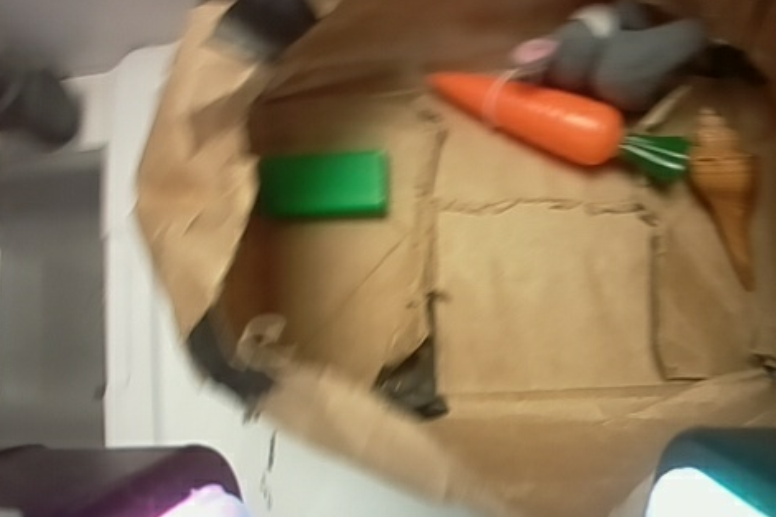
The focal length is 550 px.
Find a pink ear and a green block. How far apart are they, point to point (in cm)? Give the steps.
Pink ear: pixel (532, 51), depth ≈ 22.8 cm
Green block: pixel (331, 183), depth ≈ 25.9 cm
Offset across the image ≈ 10.4 cm
Depth offset = 25.9 - 22.8 = 3.1 cm
Total distance = sqrt(offset across the image^2 + depth offset^2) = sqrt(10.4^2 + 3.1^2) = 10.9 cm
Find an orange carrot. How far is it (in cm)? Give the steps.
Position in the image: (569, 125)
Edges: (430, 83), (620, 143)
Size in pixels = sqrt((620 - 430)^2 + (143 - 83)^2) = 199 px
True size ≈ 9.6 cm
Distance = focal length * true size / size in pixels = 550 * 9.6 / 199 = 26.5 cm
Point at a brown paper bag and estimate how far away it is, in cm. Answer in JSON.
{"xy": [569, 302], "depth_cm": 25.7}
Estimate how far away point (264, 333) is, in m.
0.143
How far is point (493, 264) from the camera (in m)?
0.261
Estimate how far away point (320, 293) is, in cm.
26.6
